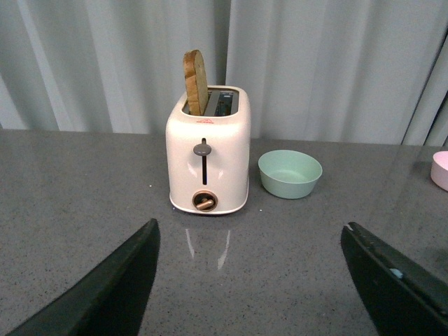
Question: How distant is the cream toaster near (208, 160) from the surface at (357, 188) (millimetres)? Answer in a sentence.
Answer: From the surface at (357, 188) to the cream toaster near (208, 160) it is 329 millimetres.

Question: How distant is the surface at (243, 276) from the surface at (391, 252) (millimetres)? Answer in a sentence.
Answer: From the surface at (391, 252) to the surface at (243, 276) it is 312 millimetres.

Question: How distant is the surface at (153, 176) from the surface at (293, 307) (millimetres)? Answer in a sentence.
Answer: From the surface at (293, 307) to the surface at (153, 176) it is 362 millimetres.

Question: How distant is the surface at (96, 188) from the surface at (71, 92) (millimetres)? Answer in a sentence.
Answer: From the surface at (71, 92) to the surface at (96, 188) it is 314 millimetres.

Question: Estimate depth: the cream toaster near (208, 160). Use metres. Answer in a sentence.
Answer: From where the picture was taken, the cream toaster near (208, 160) is about 0.397 metres away.

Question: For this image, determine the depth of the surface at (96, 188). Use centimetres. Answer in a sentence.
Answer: From the viewpoint of this photo, the surface at (96, 188) is 53.4 centimetres away.

